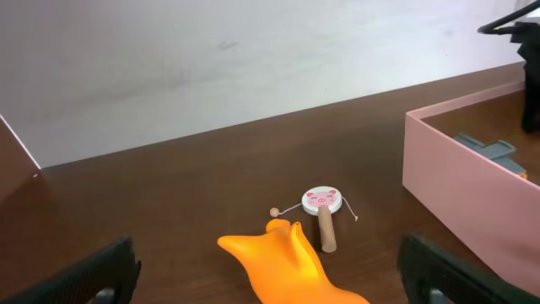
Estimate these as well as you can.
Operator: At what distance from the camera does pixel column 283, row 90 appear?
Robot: 23.8 inches.
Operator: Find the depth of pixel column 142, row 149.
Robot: 25.1 inches.
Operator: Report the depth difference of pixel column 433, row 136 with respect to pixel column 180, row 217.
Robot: -5.0 inches.
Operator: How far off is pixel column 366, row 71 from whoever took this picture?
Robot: 23.3 inches.
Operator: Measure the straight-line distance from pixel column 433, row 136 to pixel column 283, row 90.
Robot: 15.0 inches.
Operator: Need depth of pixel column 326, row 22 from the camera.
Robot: 21.3 inches.
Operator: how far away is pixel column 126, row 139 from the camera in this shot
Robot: 25.4 inches.
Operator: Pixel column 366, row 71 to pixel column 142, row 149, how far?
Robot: 21.1 inches.
